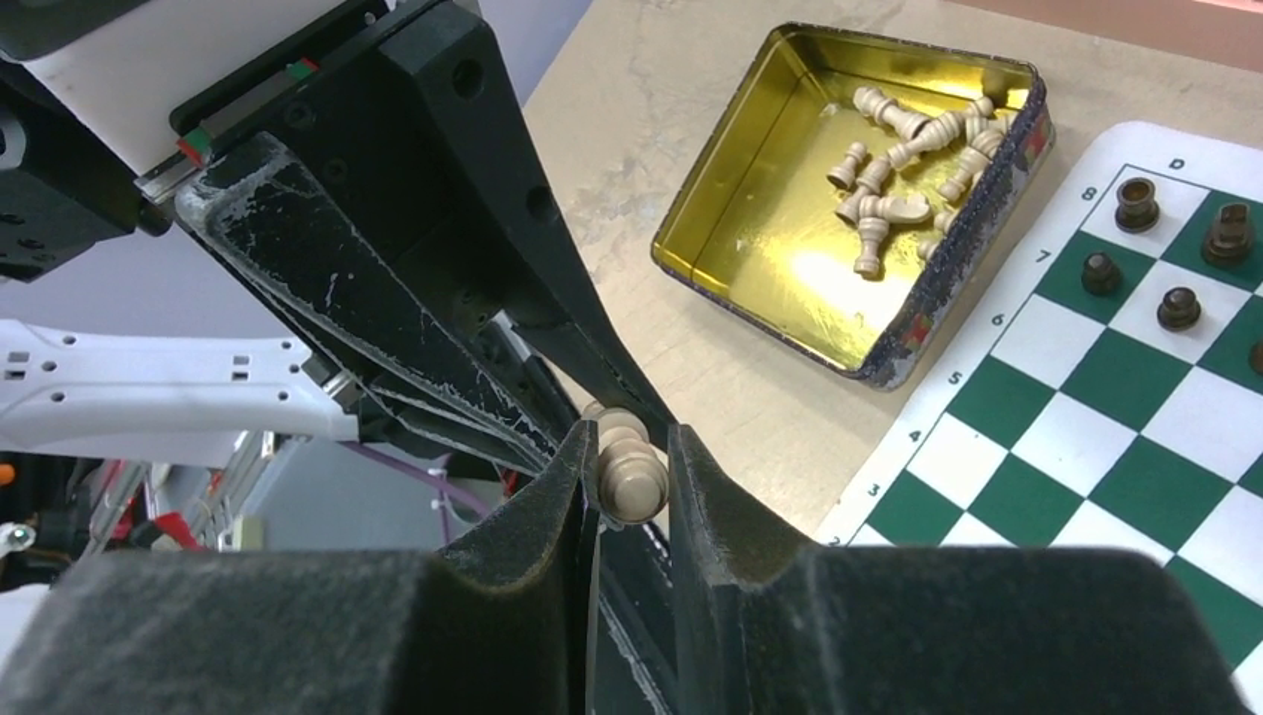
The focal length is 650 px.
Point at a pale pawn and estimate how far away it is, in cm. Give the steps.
Position in the image: (857, 152)
Opposite edges: (834, 185), (865, 147)
Span in the image = sqrt((865 - 834)^2 + (185 - 147)^2) = 49 px
Real span: about 2.9 cm
Distance from the camera = focal length * real span / span in the image = 650 * 2.9 / 49 = 38.5 cm
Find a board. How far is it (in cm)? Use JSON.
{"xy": [1071, 438], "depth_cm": 30.2}
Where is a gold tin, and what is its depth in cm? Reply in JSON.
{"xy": [755, 245], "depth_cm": 43.1}
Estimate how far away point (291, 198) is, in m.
0.119
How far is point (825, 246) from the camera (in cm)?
39.8
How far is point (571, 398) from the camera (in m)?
0.521
